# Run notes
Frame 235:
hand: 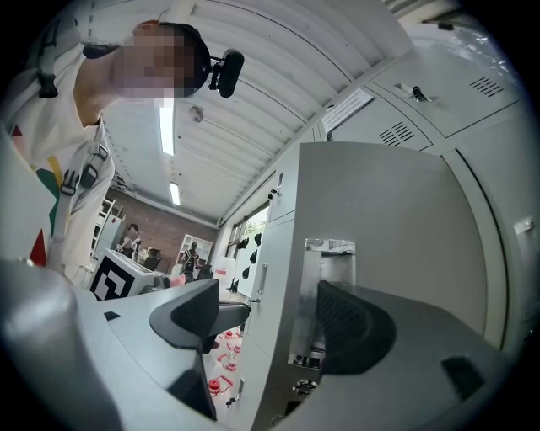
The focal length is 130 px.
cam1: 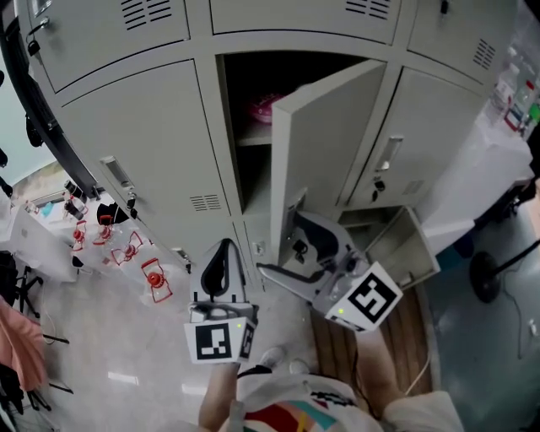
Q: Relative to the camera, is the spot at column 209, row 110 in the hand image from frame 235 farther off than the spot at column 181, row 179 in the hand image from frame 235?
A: no
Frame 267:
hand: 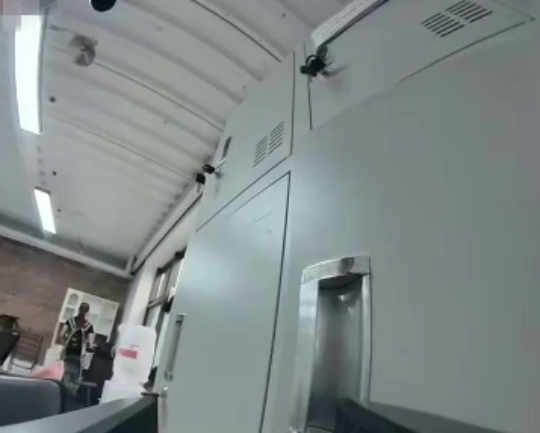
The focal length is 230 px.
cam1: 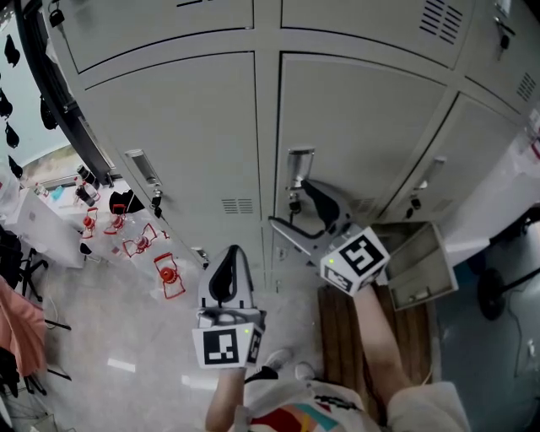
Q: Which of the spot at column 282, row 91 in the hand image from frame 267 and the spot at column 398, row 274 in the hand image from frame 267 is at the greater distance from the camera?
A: spot at column 282, row 91 in the hand image from frame 267
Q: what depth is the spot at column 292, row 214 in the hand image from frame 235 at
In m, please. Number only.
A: 0.42
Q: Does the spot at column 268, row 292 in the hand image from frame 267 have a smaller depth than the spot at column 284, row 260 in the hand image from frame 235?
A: yes
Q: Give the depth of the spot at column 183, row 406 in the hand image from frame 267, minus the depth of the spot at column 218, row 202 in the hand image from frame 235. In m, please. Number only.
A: -3.43
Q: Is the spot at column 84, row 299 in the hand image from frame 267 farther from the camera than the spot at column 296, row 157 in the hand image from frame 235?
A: yes
